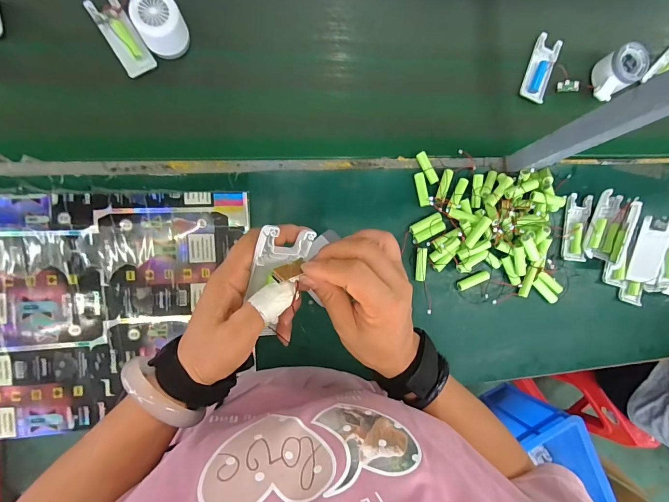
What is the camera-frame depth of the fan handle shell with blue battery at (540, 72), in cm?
58.1
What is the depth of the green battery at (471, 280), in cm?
54.6
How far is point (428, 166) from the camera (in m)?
0.529
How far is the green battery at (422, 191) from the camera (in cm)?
53.3
